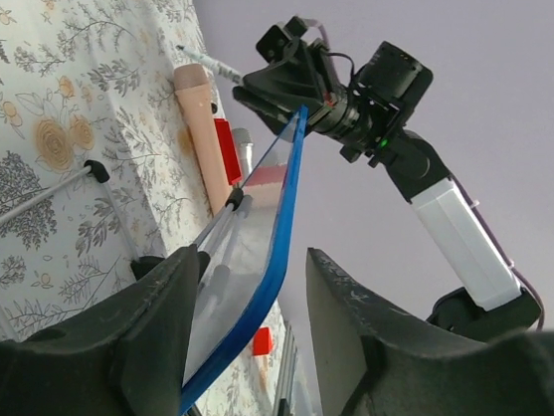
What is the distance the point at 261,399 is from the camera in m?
0.670

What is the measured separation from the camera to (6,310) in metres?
0.240

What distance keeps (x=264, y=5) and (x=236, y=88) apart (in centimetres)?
44.9

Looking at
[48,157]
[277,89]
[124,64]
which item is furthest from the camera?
[124,64]

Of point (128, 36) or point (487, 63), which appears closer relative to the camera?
point (128, 36)

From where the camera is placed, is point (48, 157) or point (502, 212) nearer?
point (48, 157)

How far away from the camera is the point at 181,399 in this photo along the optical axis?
0.390ft

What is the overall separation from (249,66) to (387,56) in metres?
0.380

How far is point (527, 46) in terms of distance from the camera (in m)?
0.736

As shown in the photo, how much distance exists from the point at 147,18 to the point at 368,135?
12.17 inches

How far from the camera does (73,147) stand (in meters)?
0.330

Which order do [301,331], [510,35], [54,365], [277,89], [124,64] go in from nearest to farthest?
[54,365] → [277,89] → [124,64] → [510,35] → [301,331]

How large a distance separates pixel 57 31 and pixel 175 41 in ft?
0.946

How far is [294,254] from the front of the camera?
36.09 inches

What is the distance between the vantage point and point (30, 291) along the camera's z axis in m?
0.260

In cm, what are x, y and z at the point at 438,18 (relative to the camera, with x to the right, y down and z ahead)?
(27.4, -32.4, 73.5)

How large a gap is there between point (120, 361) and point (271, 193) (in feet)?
0.443

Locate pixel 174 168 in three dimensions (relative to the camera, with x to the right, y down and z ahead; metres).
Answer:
(-0.125, -0.048, 0.515)

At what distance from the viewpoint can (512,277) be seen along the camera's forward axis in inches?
20.81

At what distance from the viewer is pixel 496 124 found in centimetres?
78.5

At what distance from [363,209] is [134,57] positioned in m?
0.550

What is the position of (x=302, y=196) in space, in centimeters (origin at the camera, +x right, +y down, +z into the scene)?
(5.1, -2.3, 87.0)

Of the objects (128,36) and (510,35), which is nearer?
(128,36)
